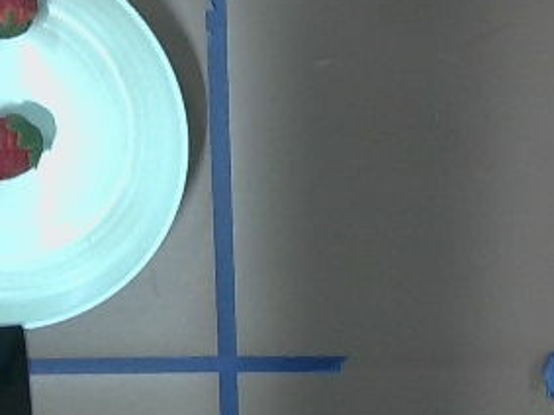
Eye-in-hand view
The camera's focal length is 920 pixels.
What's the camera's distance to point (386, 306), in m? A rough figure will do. Roughly 0.48 m
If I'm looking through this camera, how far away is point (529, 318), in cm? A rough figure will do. Roughly 48 cm
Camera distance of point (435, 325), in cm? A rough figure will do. Roughly 48 cm
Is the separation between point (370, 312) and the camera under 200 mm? No
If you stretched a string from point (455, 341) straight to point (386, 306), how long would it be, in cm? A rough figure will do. Roughly 4 cm
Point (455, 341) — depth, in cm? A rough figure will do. Roughly 49 cm
